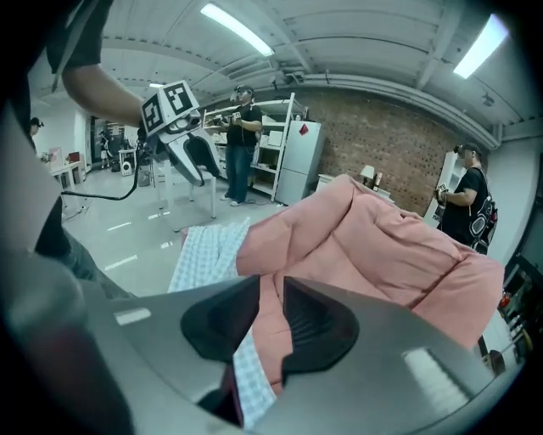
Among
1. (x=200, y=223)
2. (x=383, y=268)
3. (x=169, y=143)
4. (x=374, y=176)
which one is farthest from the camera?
(x=374, y=176)

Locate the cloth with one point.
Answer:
(246, 382)

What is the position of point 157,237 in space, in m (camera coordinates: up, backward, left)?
(-0.249, -1.029, 1.198)

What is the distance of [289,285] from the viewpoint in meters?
0.10

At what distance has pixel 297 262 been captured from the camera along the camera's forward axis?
1.583 ft

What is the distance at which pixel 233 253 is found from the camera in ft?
1.20

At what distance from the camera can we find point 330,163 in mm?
2357

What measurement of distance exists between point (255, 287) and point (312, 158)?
218.7 centimetres

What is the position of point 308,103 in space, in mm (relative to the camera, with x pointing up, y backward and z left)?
(2366, -2199, -736)

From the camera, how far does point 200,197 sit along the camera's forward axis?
2.05 m

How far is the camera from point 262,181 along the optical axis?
9.771 ft

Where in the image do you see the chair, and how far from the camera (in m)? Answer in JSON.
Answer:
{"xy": [382, 246], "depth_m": 0.290}

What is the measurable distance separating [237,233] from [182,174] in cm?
27.1

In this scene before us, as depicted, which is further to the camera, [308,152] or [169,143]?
[308,152]

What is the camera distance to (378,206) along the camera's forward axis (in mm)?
342

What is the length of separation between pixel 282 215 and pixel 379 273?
14.91 inches

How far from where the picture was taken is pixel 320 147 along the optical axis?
2111mm

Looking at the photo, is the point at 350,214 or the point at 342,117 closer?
the point at 350,214

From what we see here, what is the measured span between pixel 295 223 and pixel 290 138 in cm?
205.8
